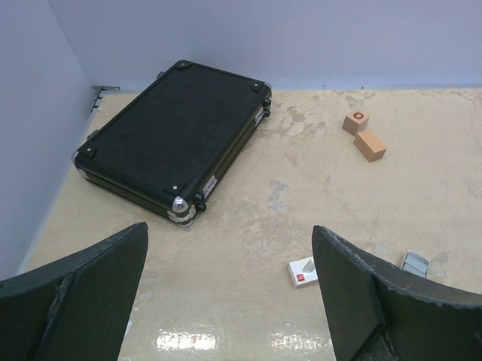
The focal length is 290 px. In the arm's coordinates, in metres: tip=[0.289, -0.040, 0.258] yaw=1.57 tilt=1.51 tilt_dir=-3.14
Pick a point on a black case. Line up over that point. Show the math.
Black case: at (163, 153)
Going straight down, the gripper lands at: (244, 334)
Gap right in the image ≈ -0.116 m
Gap up in the image ≈ 0.227 m
Image right, in the arm's axes = (cos(yaw), sin(yaw)) = (cos(1.57), sin(1.57)) = (0.001, 1.000)
Image up, in the arm's axes = (-sin(yaw), cos(yaw)) = (-1.000, 0.001)
Move = gap right × image right + gap up × image up = -0.116 × (0.001, 1.000) + 0.227 × (-1.000, 0.001) = (-0.227, -0.116) m
New position = tip + move = (0.289, -0.040) + (-0.227, -0.116) = (0.062, -0.156) m
Distance to move = √((-0.227)² + (-0.116)²) = 0.255 m
Lined up before the move (within 0.02 m)? 0.255 ≥ 0.02, so no
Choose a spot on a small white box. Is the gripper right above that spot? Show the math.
Small white box: at (302, 270)
Going straight down, the gripper lands at: (244, 334)
Gap right in the image ≈ 0.074 m
Gap up in the image ≈ 0.068 m
Image right, in the arm's axes = (cos(yaw), sin(yaw)) = (cos(1.57), sin(1.57)) = (0.001, 1.000)
Image up, in the arm's axes = (-sin(yaw), cos(yaw)) = (-1.000, 0.001)
Move = gap right × image right + gap up × image up = 0.074 × (0.001, 1.000) + 0.068 × (-1.000, 0.001) = (-0.068, 0.074) m
New position = tip + move = (0.289, -0.040) + (-0.068, 0.074) = (0.221, 0.034) m
Distance to move = √((-0.068)² + 0.074²) = 0.100 m
Lined up (within 0.02 m)? 0.100 ≥ 0.02, so no
